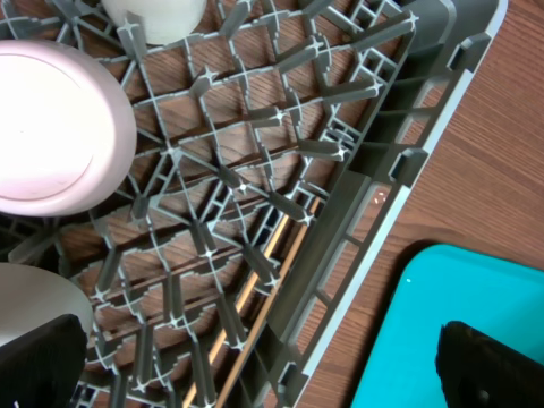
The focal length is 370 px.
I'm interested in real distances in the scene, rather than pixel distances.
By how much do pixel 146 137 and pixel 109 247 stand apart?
0.097 meters

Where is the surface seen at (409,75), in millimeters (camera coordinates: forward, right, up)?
(339, 126, 118)

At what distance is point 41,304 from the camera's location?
21.3 centimetres

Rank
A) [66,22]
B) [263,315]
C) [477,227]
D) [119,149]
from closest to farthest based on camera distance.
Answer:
[119,149] → [66,22] → [263,315] → [477,227]

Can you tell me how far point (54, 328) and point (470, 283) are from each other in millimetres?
465

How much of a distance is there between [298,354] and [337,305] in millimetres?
60

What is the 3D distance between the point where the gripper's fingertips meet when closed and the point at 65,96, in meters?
0.166

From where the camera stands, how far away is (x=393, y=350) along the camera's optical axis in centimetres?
42.6

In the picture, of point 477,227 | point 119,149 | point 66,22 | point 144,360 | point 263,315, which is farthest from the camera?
point 477,227

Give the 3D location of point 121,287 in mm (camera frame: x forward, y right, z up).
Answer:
(315, -131, -72)

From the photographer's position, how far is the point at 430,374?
17.69 inches

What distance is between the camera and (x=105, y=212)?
30.1cm

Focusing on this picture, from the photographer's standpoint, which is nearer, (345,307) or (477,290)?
(345,307)

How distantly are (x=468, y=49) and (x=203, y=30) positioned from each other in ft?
0.682

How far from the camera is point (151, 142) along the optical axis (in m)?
0.304

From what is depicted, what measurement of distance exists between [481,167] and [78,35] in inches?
16.48

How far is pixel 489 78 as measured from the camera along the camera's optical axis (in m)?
0.402

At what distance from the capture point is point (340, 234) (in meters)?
0.316

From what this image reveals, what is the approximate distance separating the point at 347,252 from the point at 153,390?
0.763ft

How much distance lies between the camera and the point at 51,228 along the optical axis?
0.943 ft

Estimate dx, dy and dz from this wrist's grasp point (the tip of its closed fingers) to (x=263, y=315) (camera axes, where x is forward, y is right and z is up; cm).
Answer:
(25.6, -0.5, -7.3)

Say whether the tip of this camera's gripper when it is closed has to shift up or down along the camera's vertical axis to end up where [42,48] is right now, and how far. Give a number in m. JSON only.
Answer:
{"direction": "up", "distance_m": 0.111}

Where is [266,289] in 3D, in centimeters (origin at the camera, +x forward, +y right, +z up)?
(34.9, -0.5, -8.1)

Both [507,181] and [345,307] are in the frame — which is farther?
[507,181]

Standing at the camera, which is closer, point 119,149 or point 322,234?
point 119,149

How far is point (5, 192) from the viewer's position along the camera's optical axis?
19.3 cm

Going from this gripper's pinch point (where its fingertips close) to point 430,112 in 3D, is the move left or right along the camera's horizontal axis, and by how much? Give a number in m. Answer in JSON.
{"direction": "right", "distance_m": 0.122}
